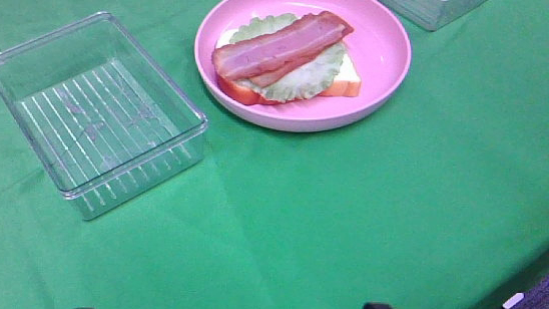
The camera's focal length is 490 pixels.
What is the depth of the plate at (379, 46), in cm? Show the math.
True size ≈ 20.3 cm
Opposite edges: (196, 62), (409, 62)
Size in pixels = 409 - 196 = 213 px
Distance from the camera = focal length * true size / size in pixels = 490 * 20.3 / 213 = 46.7 cm
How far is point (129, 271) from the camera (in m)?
0.390
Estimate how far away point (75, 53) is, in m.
0.505
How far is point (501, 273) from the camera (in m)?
0.382
